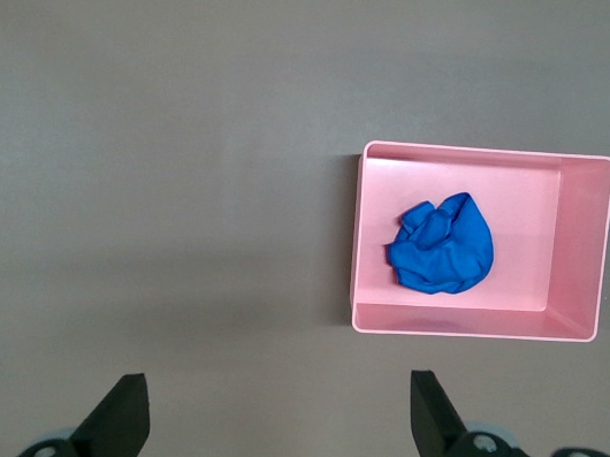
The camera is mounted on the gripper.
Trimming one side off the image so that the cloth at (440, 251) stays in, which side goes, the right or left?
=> Left.
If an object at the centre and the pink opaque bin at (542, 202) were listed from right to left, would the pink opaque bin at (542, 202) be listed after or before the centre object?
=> Before.
